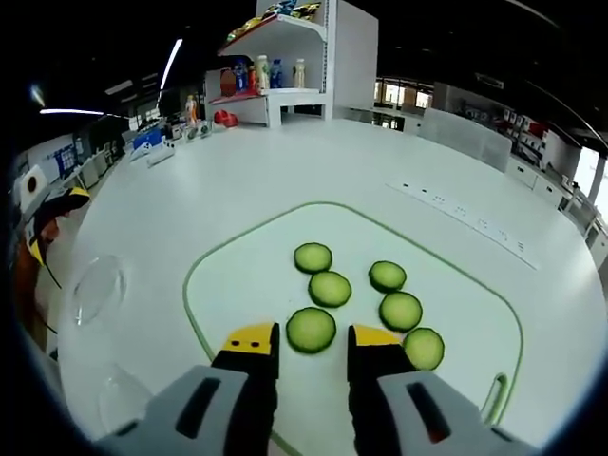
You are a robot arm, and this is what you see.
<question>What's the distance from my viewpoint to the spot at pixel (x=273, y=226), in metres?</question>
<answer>0.211 metres.</answer>
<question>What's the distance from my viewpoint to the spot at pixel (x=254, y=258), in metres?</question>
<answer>0.173 metres.</answer>
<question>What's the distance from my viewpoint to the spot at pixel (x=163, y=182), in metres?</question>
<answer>0.337 metres.</answer>
